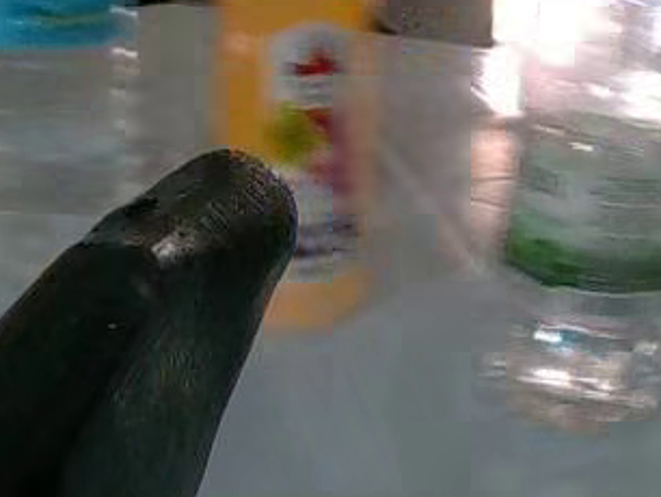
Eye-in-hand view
> Find the distance between the green-labelled bottle seen at (x=595, y=225) and the camera. Answer in metres. Leave out the unit.
0.234
> Estimate how far from the lens the orange bottle seen at (x=292, y=72) is. Answer in metres. Leave out the unit.
0.284
> How far back from the lens is pixel (x=603, y=212)? Answer in metres. Leave out the unit.
0.233
> Give me the direct distance from pixel (x=603, y=457) to the orange bottle seen at (x=292, y=72). Answer in metres. Leave out the unit.
0.155
> Determine the distance from pixel (x=182, y=392) to the green-labelled bottle seen at (x=595, y=225). Answer in metres. Leave out the unit.
0.180
> what depth is pixel (x=178, y=474) at
Answer in metres. Leave out the unit.
0.078
> Does pixel (x=314, y=275) fall at a range of less than 0.5 m from the camera?
yes
> Say the depth of pixel (x=182, y=392). Answer in metres. Leave out the unit.
0.077
